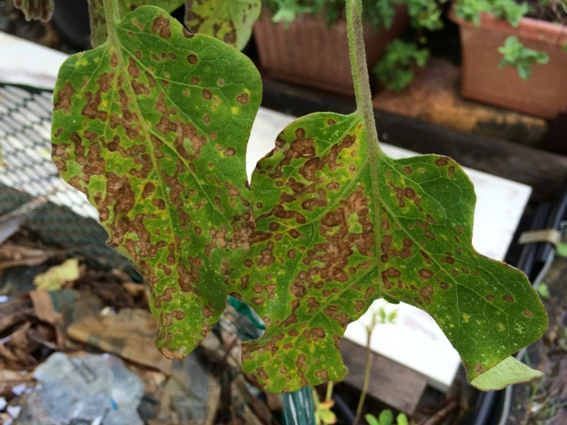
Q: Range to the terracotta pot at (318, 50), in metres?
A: 1.344
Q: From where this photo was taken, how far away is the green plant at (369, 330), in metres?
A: 0.852
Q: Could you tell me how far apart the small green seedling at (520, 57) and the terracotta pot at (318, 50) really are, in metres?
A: 0.342
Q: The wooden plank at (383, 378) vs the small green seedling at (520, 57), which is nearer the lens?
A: wooden plank
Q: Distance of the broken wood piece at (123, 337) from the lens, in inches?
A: 37.9
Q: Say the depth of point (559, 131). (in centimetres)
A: 124.5
